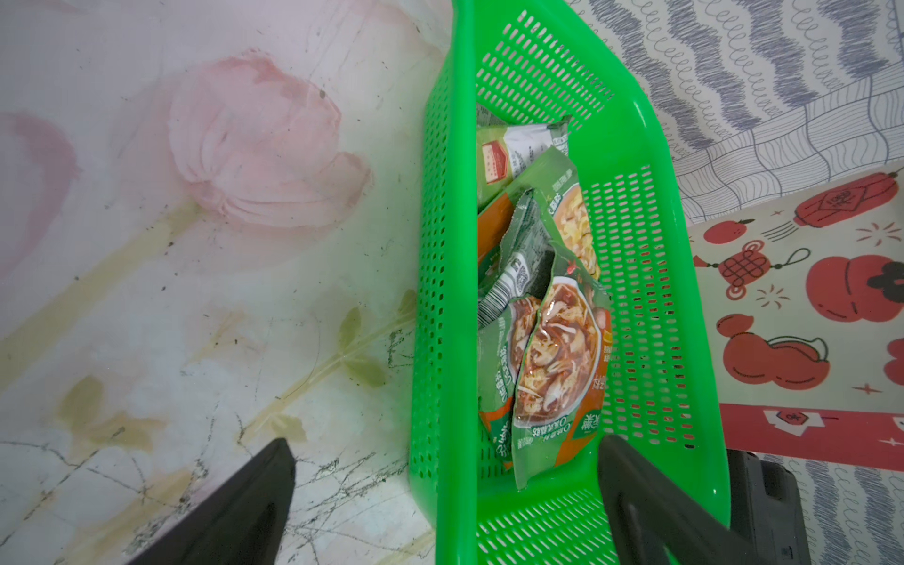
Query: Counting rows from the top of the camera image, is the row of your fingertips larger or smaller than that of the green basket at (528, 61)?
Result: Larger.
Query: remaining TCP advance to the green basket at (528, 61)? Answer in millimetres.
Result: About 249 millimetres.
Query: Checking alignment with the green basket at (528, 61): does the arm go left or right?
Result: Right.
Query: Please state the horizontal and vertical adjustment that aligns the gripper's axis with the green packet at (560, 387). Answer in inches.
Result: Right by 3.2 inches, down by 3.1 inches.
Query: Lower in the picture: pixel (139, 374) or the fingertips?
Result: The fingertips.
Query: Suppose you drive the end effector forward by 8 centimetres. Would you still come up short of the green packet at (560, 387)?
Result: Yes.
